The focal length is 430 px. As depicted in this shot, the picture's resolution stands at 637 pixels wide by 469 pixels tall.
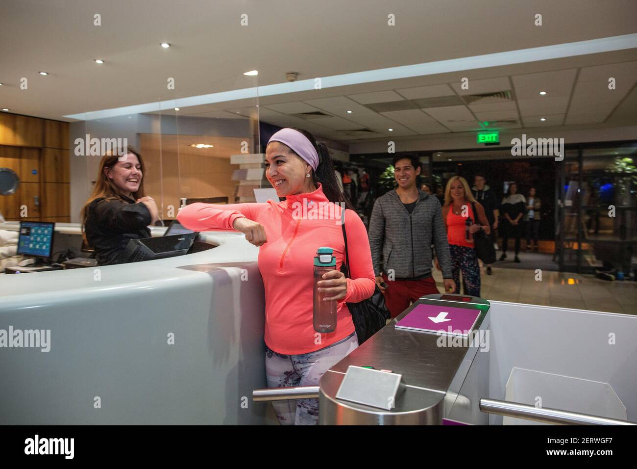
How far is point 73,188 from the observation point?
870cm

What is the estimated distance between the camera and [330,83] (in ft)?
18.4

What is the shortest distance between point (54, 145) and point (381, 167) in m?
7.18

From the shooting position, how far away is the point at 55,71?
5117 mm

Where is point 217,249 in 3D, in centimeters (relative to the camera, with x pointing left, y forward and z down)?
(42, 180, 6)

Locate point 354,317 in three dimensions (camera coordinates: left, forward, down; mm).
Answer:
(-131, 1556, 302)

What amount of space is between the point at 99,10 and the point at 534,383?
13.1ft

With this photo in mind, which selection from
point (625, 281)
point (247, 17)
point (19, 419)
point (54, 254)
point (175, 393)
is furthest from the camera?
point (625, 281)

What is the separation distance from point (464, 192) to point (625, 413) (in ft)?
8.27

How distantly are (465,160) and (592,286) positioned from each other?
3.93 meters

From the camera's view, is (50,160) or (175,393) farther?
(50,160)

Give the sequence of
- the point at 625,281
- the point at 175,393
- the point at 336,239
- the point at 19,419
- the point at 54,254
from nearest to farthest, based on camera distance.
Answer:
the point at 19,419 → the point at 175,393 → the point at 336,239 → the point at 54,254 → the point at 625,281

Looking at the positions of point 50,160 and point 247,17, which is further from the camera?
point 50,160

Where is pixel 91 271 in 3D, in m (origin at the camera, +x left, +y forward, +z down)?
(0.65, 1.22, 0.10)

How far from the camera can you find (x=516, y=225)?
897 cm

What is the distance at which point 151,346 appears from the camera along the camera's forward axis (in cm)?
111

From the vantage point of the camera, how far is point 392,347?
1094mm

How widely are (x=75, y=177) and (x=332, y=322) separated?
29.4ft

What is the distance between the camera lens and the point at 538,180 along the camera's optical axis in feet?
28.6

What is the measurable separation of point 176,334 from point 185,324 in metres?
0.04

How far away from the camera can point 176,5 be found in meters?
3.41

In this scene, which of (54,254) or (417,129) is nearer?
(54,254)

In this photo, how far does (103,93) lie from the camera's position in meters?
6.15
